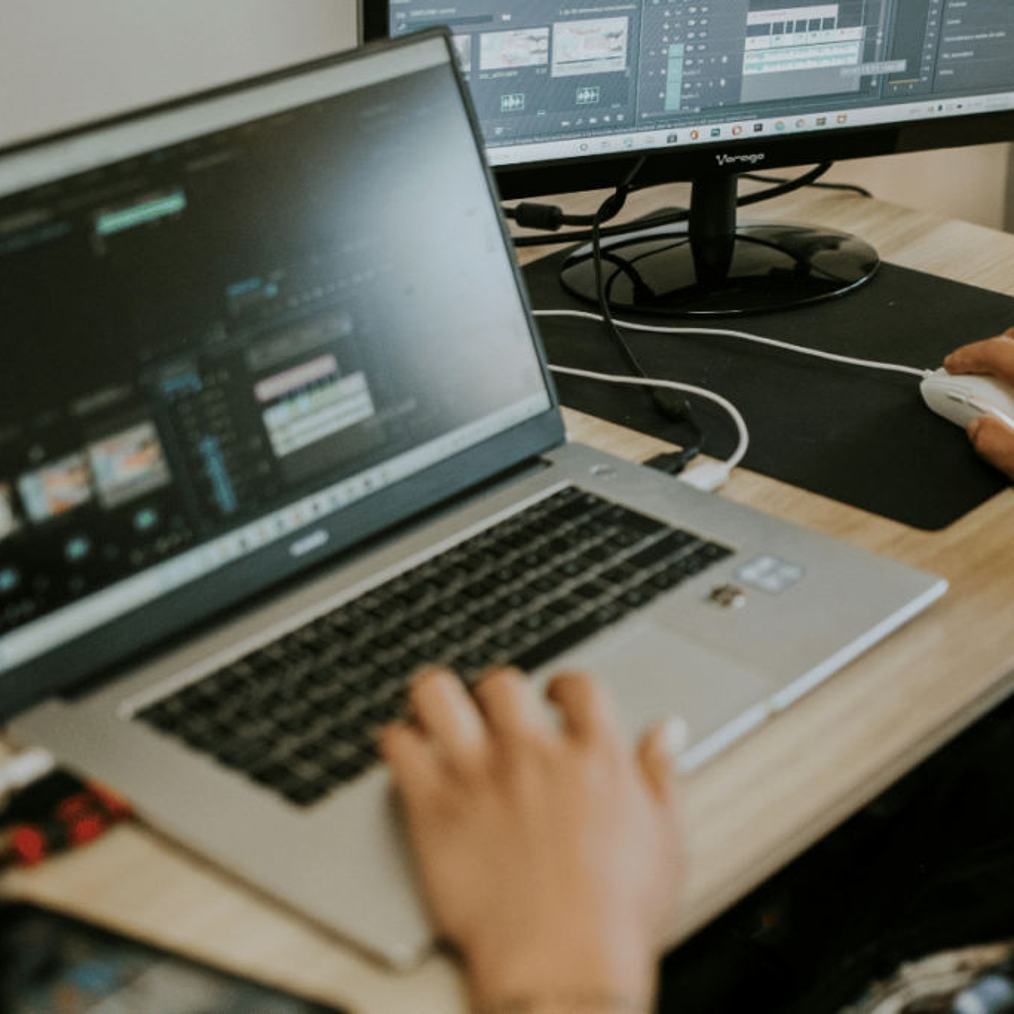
depth of the monitor stand at (720,263)

About 50.6 inches from the camera.

How long is the monitor stand at (720,263) in reality?

My estimate is 8.4 inches.

How far is the laptop keyboard at (429,621) located from the white computer mouse at (977,400)?

About 13.8 inches, straight-line.

depth check: the white computer mouse at (977,400) vs the laptop keyboard at (429,621), which is farther

The white computer mouse lies farther out.

